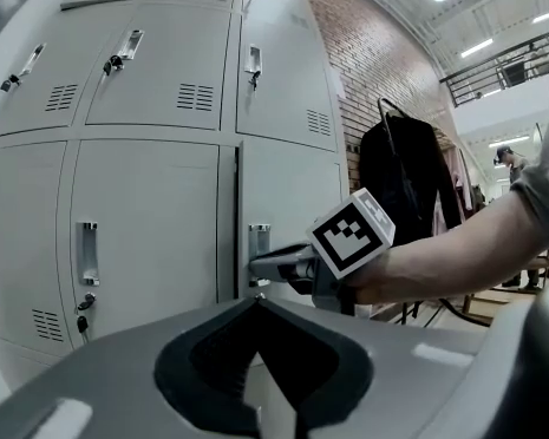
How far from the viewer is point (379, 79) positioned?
131.7cm

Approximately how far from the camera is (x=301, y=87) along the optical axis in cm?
39.7

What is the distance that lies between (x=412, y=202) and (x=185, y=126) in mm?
906

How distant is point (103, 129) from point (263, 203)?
13.10 inches

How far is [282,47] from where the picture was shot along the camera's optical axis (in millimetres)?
380

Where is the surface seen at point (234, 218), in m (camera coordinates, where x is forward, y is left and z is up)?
(0.314, 0.072, 0.001)

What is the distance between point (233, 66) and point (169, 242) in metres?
0.401

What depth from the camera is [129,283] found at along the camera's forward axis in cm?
22.7

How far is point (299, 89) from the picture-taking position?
0.393 m

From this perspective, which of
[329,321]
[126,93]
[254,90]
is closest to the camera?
[329,321]

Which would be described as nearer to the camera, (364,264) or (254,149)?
(364,264)

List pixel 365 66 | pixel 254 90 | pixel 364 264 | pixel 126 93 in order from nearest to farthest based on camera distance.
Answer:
pixel 364 264, pixel 126 93, pixel 254 90, pixel 365 66

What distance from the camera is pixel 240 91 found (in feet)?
1.065

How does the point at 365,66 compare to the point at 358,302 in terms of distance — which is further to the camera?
the point at 365,66

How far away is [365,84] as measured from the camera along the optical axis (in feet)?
3.925

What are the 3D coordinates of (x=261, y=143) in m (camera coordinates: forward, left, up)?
(0.342, 0.024, 0.154)

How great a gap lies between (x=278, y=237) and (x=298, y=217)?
2.44 inches

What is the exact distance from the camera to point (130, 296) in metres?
0.226

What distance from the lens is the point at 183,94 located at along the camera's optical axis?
273 mm

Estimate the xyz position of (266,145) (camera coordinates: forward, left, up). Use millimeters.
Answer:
(347, 15, 151)

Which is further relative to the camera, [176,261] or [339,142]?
[339,142]

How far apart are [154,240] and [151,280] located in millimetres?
68

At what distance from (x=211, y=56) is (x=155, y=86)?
154 mm
